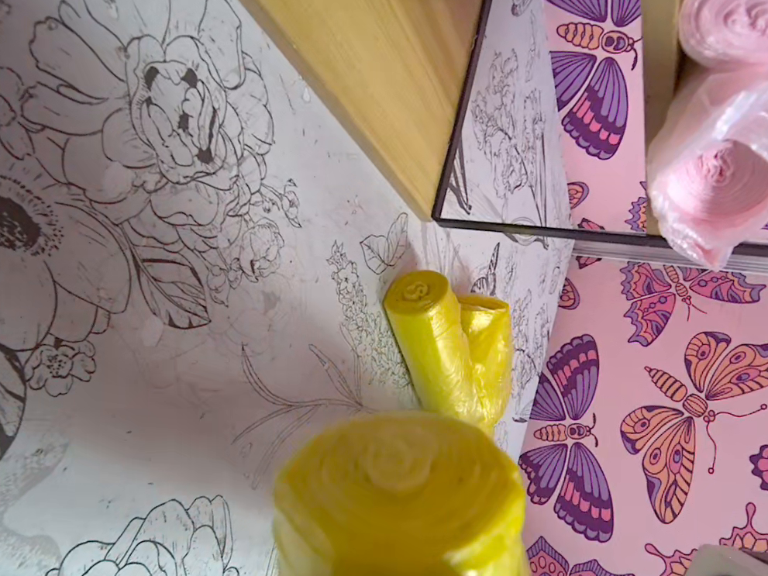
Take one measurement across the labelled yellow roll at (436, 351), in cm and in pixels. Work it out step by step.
True span ≈ 5.0 cm
Opposite edges: (406, 362), (467, 342)
Span in the image = √((467 − 406)² + (362 − 342)²) = 64 px
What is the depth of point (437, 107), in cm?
38.7
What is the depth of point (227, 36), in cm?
22.9
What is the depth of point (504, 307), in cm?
49.2
